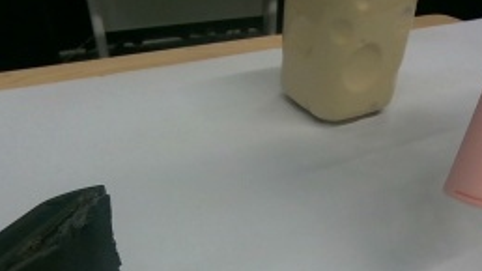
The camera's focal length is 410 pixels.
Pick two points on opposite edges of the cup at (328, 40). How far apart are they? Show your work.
Real size ≈ 9.8 cm
Opposite edges: (282, 38), (403, 45)
Apparent size = √((403 − 282)² + (45 − 38)²) = 121 px
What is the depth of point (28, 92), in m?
0.362
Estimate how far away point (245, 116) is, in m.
0.346
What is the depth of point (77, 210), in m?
0.078
